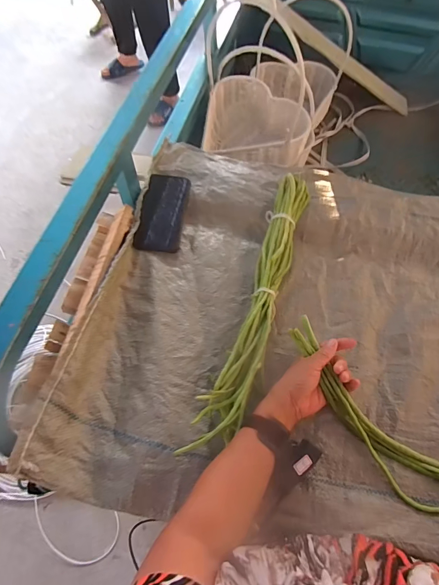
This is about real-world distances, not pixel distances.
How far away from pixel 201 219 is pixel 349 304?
1.055ft

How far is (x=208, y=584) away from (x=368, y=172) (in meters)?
1.21

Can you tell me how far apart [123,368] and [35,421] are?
13.1 centimetres

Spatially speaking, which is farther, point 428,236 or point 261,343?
point 428,236

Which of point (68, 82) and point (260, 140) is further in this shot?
point (68, 82)

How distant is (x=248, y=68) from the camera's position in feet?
4.30

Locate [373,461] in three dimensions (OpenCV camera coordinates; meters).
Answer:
(0.209, 0.230, 0.441)

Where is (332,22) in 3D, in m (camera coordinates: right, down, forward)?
(0.411, -0.963, 1.306)

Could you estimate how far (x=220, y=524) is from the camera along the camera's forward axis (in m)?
0.34

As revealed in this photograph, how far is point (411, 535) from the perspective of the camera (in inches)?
15.52

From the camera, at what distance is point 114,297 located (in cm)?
56.8

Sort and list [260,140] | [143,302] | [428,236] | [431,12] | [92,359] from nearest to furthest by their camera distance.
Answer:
[92,359], [143,302], [428,236], [260,140], [431,12]

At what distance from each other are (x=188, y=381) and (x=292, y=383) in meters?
0.15

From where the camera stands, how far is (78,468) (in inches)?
17.18

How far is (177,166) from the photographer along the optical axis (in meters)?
0.74

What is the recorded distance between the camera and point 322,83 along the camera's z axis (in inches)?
50.34

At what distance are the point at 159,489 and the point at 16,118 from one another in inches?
96.64

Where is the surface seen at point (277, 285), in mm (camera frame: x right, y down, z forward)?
(99, -9, 581)

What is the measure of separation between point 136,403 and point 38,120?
2313 mm

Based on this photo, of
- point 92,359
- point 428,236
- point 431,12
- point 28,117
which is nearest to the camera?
point 92,359

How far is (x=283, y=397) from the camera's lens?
17.95 inches

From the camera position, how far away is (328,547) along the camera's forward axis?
32.3cm

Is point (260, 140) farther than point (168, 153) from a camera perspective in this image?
Yes
